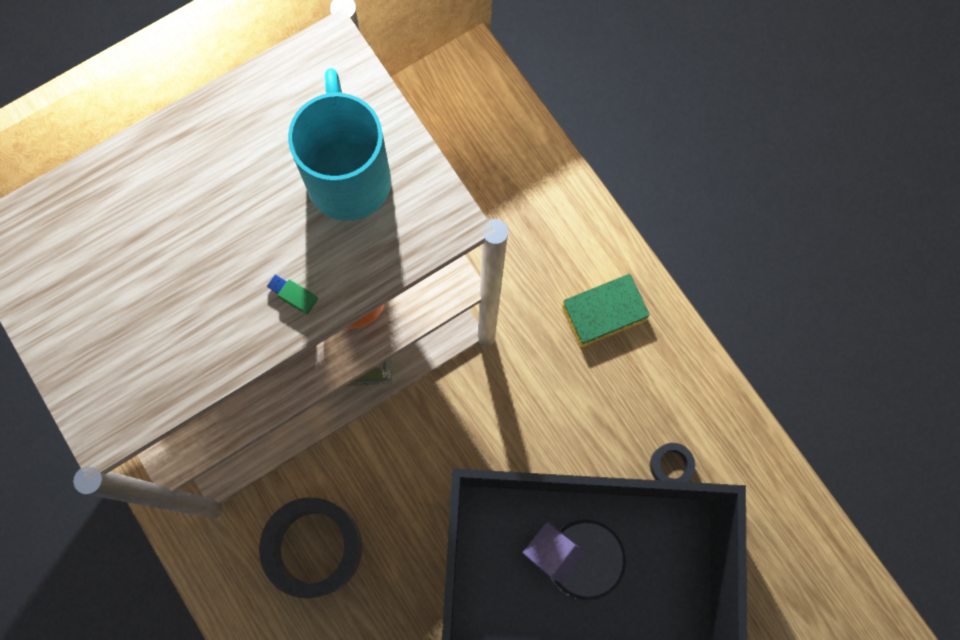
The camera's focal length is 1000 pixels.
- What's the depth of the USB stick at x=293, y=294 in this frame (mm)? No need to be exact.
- approx. 779 mm
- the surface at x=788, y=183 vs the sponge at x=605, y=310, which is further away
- the surface at x=788, y=183
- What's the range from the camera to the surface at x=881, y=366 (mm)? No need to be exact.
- approx. 1940 mm
